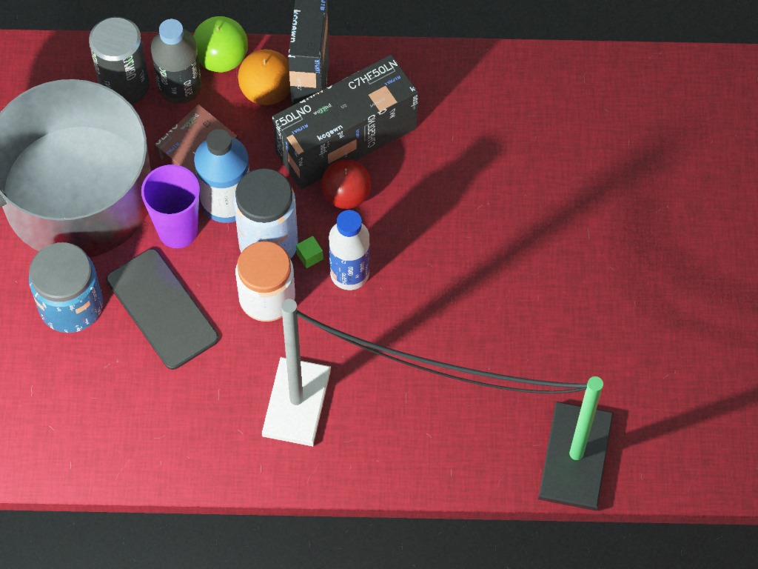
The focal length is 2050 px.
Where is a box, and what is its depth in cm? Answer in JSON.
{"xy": [309, 49], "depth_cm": 253.7}
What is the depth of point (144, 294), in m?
2.576
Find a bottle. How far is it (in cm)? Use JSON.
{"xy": [176, 63], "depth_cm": 261.5}
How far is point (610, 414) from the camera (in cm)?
250.5
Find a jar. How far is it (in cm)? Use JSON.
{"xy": [65, 287], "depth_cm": 247.4}
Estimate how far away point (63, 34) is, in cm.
274.8
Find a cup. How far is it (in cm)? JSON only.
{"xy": [172, 204], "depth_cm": 260.9}
